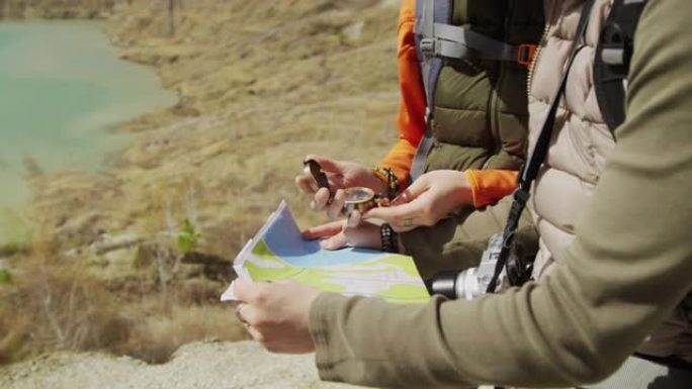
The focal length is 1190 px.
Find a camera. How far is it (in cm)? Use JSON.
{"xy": [484, 273], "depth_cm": 141.5}
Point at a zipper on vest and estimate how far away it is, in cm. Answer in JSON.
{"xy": [536, 59], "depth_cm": 136.5}
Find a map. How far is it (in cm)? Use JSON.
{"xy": [325, 264], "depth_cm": 153.4}
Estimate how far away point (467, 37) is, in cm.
160.3
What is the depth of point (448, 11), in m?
1.62
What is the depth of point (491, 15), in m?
1.59
